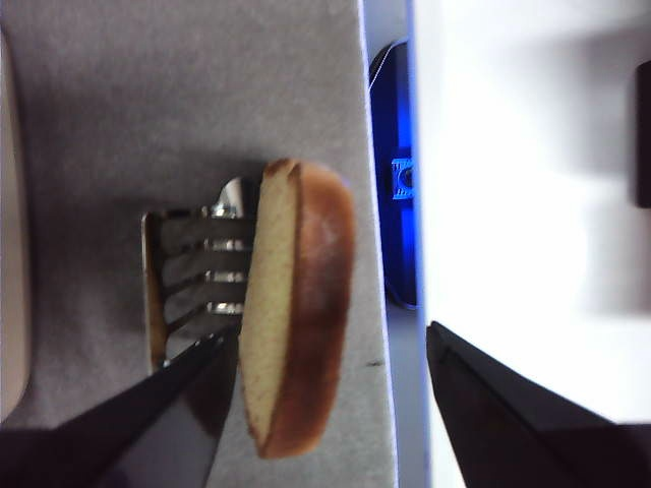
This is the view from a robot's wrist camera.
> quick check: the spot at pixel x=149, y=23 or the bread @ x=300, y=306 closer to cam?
the bread @ x=300, y=306
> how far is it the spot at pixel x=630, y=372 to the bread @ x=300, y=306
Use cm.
approx. 25.3 centimeters
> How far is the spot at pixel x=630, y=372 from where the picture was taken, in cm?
approx. 28.9 centimeters
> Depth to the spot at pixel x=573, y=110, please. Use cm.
approx. 27.0 centimeters
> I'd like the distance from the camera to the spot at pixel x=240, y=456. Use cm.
approx. 28.8 centimeters
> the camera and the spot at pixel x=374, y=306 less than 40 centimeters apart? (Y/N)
Y
